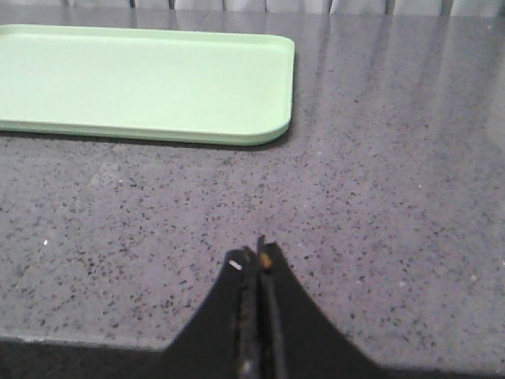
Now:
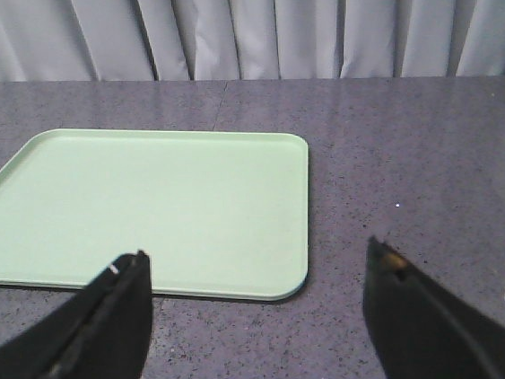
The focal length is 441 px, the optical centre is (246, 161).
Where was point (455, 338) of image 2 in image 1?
on the gripper
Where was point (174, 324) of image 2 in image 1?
[126, 162]
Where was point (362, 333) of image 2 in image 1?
[354, 173]
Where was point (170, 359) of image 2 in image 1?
[117, 188]
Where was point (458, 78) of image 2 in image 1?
[453, 17]
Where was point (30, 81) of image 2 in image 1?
out of view
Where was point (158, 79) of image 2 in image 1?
[134, 6]
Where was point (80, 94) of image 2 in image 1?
[48, 13]
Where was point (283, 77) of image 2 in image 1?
[270, 10]
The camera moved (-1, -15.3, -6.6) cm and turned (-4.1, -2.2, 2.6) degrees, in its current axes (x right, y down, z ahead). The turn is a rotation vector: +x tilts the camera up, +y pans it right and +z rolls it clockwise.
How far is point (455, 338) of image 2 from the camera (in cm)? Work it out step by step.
In image 1: it moves with the camera, so can't triangulate
Depth by eye ~ 7.2 cm
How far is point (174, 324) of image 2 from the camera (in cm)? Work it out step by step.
In image 1: (126, 162)
Lens distortion: small
With the camera's turn undone = (126, 162) rotated by (4.1, 2.2, -2.6) degrees = (143, 136)
Disparity in y = 136 - 324 = -188 px
Pixels from centre = 136 - 161 = -25 px
Depth = (focal length * move down - pixels from centre * move ahead) / disparity = (441 * (-15.3) - (-25) * (-6.6)) / (-188) = (-6747.3 - 165) / (-188) = -6912.3 / (-188) = 36.8 cm
